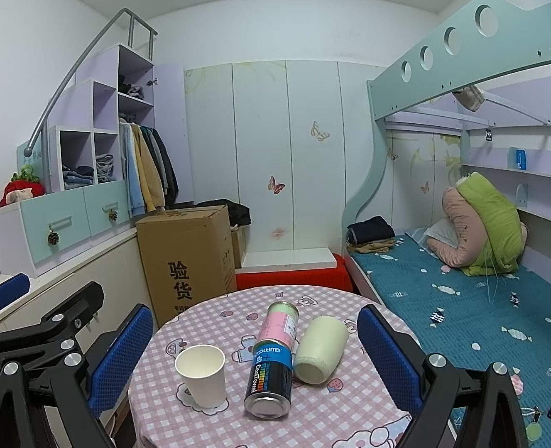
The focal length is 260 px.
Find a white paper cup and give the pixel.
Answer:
[202,375]

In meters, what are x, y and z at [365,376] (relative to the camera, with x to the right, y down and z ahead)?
(0.157, 0.250, 0.355)

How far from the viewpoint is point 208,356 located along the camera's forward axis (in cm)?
33.7

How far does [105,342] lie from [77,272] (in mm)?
976

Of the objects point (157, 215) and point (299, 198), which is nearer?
point (157, 215)

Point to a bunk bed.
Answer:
(473, 297)

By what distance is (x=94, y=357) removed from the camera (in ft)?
0.219

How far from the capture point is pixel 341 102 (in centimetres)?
171.7

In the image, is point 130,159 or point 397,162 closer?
point 130,159

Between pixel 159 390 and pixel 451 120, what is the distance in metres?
2.440

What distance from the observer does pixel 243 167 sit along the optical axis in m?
1.822

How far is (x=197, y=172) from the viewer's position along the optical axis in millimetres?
1821

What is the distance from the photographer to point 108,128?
3.871 ft

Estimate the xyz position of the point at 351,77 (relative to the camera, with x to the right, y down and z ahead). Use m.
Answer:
(0.601, -1.118, 1.671)

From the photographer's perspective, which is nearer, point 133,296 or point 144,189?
point 133,296

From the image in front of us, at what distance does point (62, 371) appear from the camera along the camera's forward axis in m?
0.052

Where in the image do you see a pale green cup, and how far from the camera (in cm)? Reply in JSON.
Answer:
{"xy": [321, 350], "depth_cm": 35.3}

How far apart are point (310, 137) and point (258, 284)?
3.570 feet

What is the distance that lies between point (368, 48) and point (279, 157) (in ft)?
3.994

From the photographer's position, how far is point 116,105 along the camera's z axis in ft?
3.799

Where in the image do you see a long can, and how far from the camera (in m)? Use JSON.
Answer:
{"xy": [273, 367], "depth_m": 0.324}
